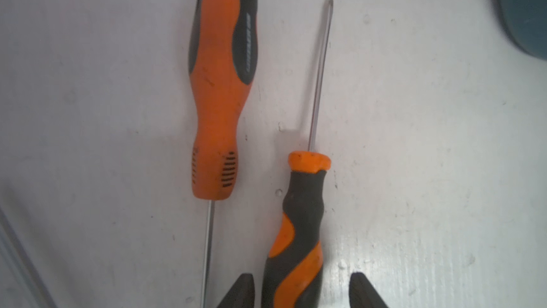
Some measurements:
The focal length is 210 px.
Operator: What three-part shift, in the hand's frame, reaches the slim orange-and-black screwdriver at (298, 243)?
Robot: For the jaws to reach the slim orange-and-black screwdriver at (298, 243), they need to travel 0.5 centimetres to the right, 1.2 centimetres up and 0.5 centimetres forward.
